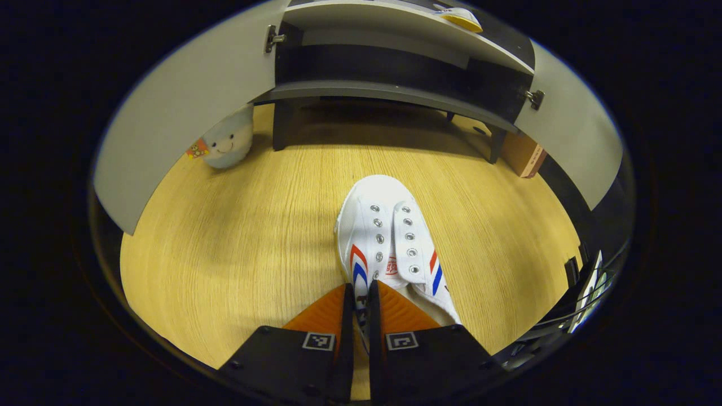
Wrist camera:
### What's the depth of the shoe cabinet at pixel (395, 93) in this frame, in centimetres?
I'd say 20.5 cm.

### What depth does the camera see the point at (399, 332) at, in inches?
It's about 2.9 in away.

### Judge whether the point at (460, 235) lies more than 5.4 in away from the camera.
yep

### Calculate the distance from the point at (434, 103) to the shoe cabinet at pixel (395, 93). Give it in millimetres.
Estimated: 65 mm.

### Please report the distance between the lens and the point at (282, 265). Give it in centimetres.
17.2 cm.

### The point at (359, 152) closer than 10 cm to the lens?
nope

